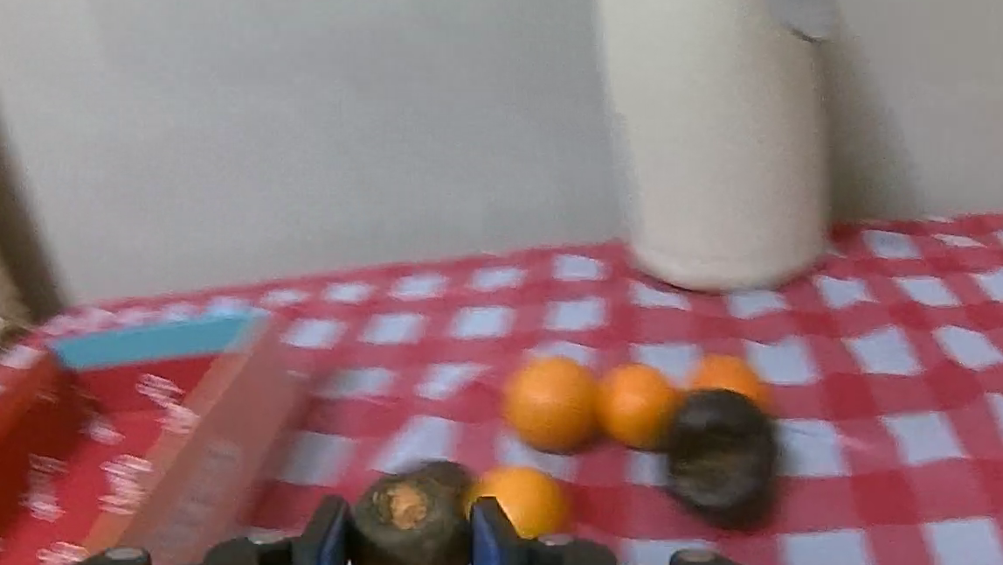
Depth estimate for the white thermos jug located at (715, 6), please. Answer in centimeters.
Approx. 25.5cm
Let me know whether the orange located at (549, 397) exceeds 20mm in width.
Yes
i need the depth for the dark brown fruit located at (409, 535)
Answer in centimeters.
Approx. 11.8cm
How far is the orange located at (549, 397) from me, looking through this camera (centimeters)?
Approx. 24.9cm
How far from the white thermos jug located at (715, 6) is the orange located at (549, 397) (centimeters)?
Approx. 20.6cm
